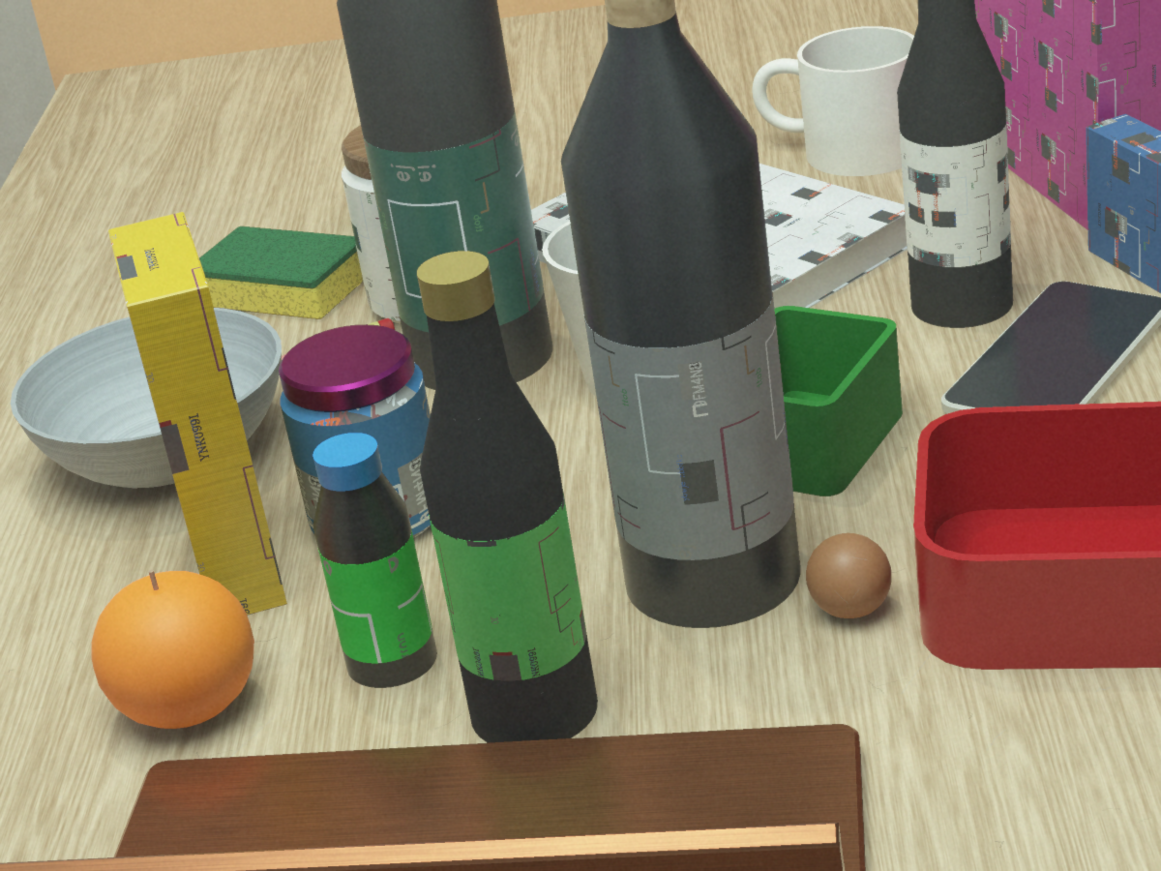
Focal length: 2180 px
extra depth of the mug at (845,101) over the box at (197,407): 39.2 cm
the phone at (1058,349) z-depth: 121.9 cm
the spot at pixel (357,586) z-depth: 101.6 cm
